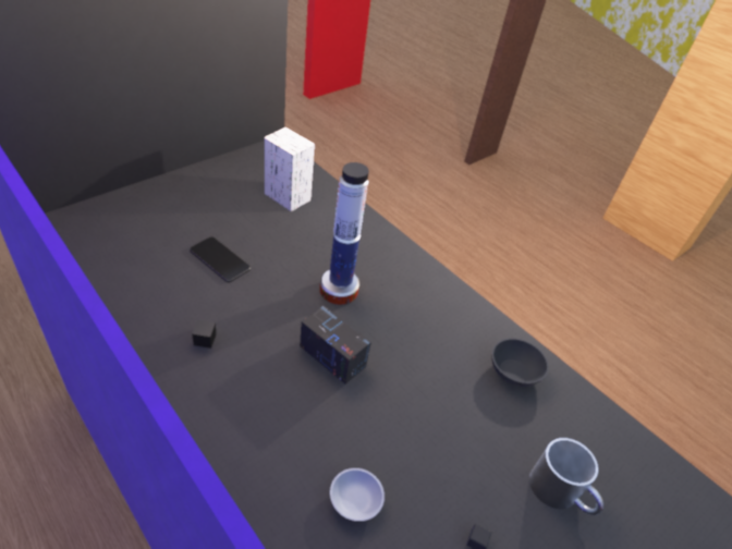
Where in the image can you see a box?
(288, 168)

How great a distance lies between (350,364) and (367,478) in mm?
205

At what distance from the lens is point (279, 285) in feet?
4.183

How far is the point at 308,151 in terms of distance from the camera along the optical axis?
1391 mm

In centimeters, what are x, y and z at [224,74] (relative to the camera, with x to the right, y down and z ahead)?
(-36.2, -51.3, 146.4)

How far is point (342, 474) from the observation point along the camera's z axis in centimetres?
95.7

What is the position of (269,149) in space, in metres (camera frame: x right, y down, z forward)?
(-0.235, -0.304, 1.400)

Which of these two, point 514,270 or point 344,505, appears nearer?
point 344,505

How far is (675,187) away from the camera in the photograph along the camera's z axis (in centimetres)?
247.5

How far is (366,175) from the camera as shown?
105.9 centimetres

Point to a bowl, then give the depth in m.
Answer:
(519, 362), 1.200 m

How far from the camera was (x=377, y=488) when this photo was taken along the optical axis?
0.953 metres

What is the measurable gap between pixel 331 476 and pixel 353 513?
0.072 meters

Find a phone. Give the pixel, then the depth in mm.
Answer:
(220, 259), 1299 mm

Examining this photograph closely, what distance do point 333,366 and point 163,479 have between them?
1.487 ft

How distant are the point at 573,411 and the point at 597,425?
4.6 cm

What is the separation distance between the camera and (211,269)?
1279mm

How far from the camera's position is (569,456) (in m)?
1.014

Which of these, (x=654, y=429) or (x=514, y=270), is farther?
(x=514, y=270)

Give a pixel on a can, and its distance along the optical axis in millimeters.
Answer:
(337, 292), 1234 millimeters

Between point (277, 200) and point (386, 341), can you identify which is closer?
point (386, 341)
